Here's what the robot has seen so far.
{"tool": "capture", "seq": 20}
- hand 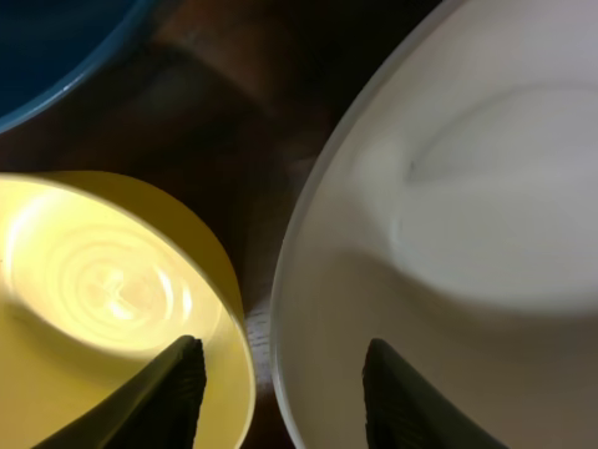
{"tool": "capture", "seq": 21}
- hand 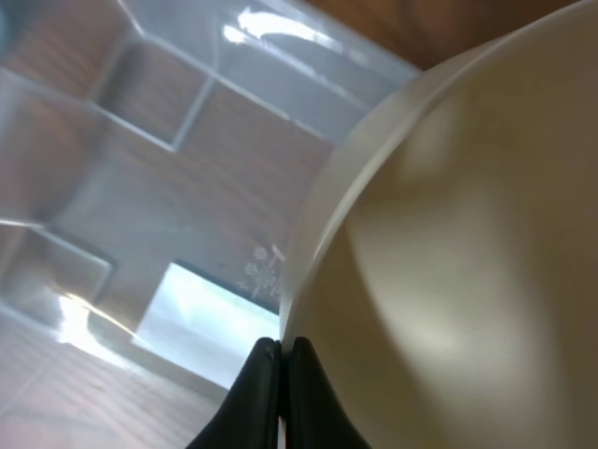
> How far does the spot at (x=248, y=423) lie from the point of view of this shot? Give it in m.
0.061 m.
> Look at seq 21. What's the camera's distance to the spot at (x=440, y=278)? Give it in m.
0.146 m.
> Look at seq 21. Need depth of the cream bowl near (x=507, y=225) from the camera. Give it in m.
0.144 m.
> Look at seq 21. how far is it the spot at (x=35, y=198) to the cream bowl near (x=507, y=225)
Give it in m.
0.318 m.
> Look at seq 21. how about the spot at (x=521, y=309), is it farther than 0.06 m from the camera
Yes.
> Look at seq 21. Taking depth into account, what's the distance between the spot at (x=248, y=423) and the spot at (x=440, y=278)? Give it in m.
0.104 m.
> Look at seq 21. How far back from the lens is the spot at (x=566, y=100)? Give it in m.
0.122 m.
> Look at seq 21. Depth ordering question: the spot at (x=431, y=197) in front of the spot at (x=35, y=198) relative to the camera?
Yes.
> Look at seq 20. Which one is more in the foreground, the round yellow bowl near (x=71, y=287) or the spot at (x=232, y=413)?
The spot at (x=232, y=413).
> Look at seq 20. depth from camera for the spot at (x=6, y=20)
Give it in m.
0.118 m.
